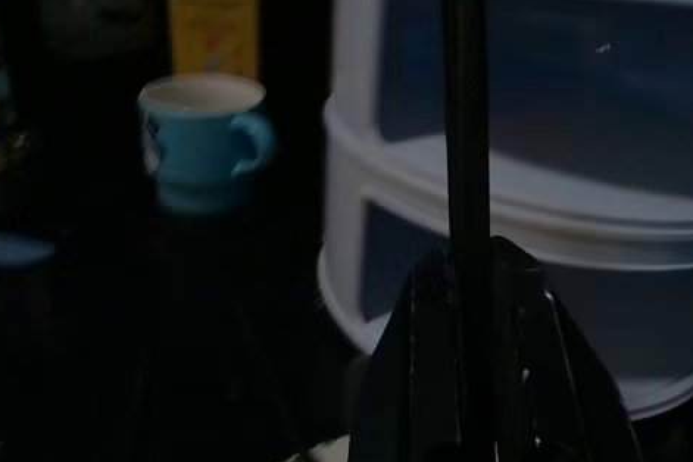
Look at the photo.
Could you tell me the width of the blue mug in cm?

8.9 centimetres

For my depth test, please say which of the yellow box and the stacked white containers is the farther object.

The yellow box

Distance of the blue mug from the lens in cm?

40.2 centimetres

